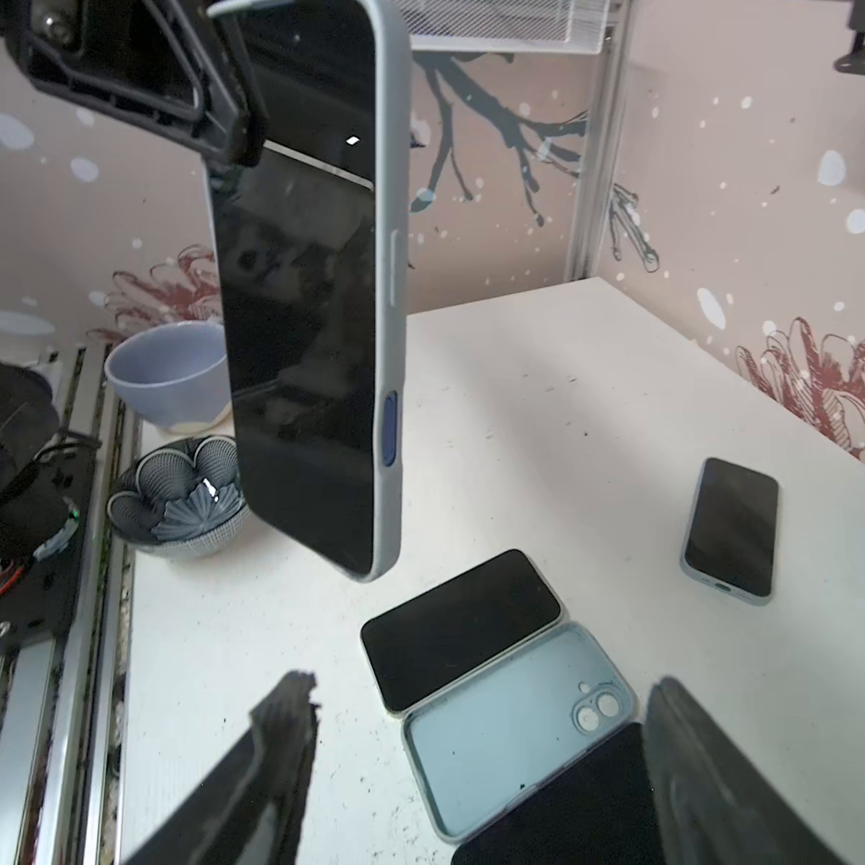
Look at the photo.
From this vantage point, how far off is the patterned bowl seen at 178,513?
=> Approx. 17 inches
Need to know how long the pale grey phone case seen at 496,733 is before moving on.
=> Approx. 6 inches
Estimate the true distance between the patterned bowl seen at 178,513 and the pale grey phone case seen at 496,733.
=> Approx. 12 inches
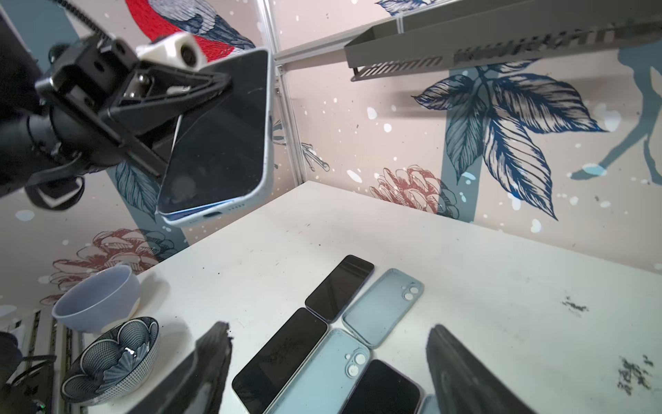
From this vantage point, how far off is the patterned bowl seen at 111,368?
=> Approx. 14 inches
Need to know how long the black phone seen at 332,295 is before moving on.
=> Approx. 6 inches
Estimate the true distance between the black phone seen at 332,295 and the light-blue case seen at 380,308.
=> Approx. 4 inches
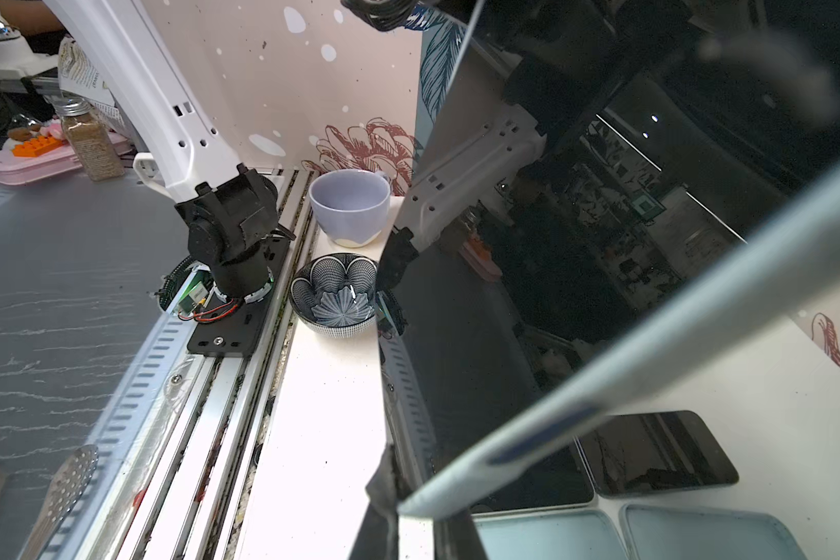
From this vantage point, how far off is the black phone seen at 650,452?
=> Approx. 14 inches
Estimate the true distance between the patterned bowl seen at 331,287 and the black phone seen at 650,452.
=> Approx. 15 inches
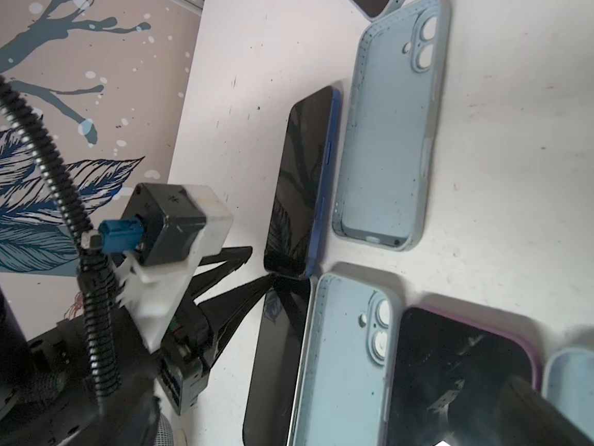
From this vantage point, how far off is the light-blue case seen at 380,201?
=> Approx. 9 inches
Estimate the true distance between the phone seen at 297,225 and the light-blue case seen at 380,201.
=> Approx. 3 inches
